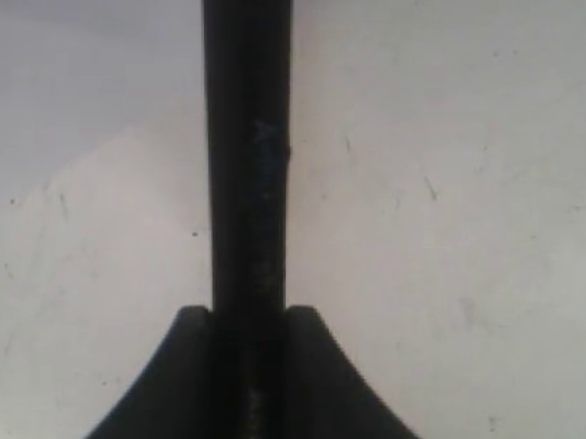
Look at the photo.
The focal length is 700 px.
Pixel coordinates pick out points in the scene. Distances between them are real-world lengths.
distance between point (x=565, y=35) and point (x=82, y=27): 8.6 centimetres
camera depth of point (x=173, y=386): 9.1 centimetres
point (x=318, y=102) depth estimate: 13.2 centimetres
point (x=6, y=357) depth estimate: 15.4 centimetres
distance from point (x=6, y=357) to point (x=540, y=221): 11.8 centimetres
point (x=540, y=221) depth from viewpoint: 15.3 centimetres
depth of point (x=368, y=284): 15.6 centimetres
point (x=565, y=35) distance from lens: 13.1 centimetres
